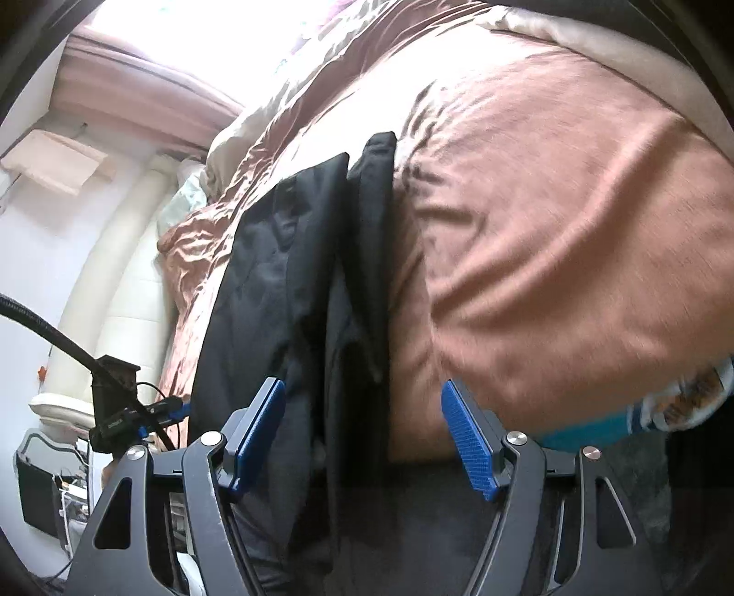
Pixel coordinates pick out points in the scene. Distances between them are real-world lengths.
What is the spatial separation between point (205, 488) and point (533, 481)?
3.33 inches

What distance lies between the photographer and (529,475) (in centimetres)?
5.8

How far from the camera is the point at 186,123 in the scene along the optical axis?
1.229 metres

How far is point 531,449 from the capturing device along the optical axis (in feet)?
0.223

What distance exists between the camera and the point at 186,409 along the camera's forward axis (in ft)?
1.206

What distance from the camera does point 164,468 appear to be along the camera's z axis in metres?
0.063

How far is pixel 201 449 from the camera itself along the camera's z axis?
69 mm

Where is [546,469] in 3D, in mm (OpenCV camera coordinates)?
(52, 46, 59)

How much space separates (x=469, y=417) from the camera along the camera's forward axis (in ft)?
0.298

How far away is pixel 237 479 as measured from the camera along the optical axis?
6.6 cm

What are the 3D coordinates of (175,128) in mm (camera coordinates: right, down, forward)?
(-1141, -1092, 1228)

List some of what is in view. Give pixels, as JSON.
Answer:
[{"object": "patterned cloth", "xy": [680, 403]}]
